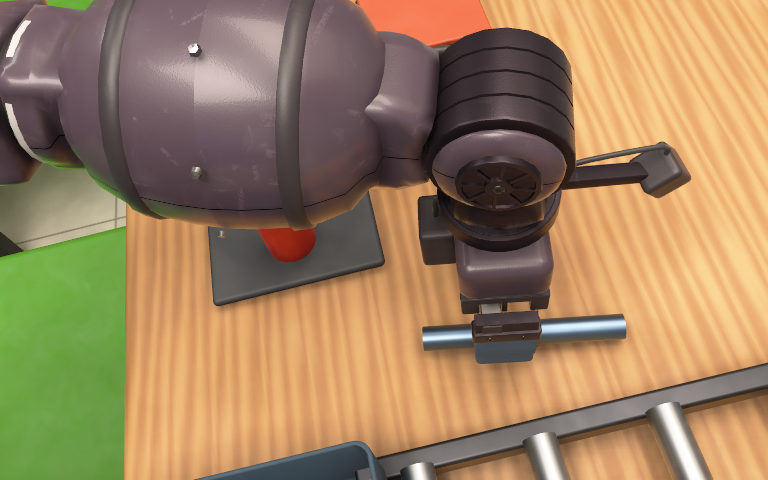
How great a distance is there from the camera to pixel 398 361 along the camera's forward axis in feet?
1.596

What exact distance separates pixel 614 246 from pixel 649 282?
3.8 cm

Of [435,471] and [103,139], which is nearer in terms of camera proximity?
[103,139]

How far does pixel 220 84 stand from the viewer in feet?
0.900

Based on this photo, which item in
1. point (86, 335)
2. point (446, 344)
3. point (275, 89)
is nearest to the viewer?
point (275, 89)

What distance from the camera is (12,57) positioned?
1.005 feet

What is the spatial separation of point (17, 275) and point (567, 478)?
826 mm

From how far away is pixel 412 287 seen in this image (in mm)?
515

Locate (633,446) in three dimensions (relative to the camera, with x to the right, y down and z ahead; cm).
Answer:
(16.2, 13.4, 43.5)

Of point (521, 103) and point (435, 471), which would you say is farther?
point (435, 471)

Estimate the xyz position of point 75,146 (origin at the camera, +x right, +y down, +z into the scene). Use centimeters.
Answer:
(-14.2, -4.3, 30.8)

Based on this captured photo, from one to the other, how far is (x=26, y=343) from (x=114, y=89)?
0.725 meters

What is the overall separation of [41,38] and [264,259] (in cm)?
25.9

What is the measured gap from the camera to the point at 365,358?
49.1 centimetres

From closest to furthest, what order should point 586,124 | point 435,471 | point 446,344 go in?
point 435,471
point 446,344
point 586,124

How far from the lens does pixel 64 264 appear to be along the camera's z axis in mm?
934

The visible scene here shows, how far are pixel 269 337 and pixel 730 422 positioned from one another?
325 millimetres

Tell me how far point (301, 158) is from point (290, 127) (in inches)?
0.59

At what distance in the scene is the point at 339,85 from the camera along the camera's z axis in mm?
283

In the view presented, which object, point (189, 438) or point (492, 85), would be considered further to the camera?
point (189, 438)

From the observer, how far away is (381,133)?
305 mm

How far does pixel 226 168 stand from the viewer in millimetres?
287

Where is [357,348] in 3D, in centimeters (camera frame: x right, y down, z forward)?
(-2.0, 8.1, 49.6)
